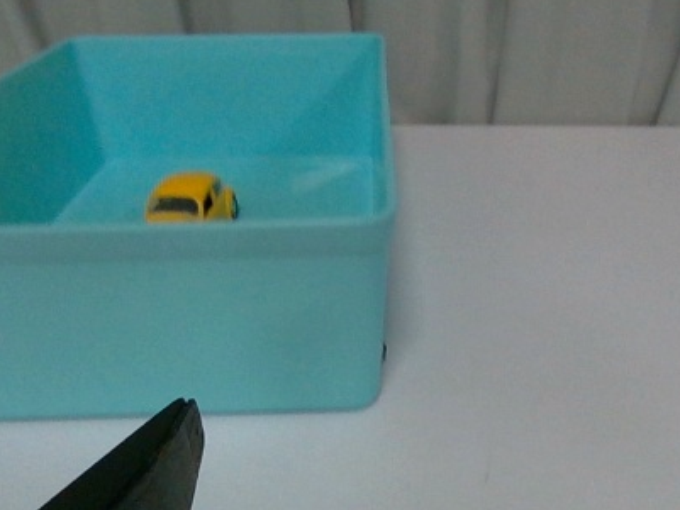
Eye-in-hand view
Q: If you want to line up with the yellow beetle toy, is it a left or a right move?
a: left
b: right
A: a
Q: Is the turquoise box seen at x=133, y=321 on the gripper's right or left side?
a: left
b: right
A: a
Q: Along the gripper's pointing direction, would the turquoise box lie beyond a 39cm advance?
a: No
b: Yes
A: a
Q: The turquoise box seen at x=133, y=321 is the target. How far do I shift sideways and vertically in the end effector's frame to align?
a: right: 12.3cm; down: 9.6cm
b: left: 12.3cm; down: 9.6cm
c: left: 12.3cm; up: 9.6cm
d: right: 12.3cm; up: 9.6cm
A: b
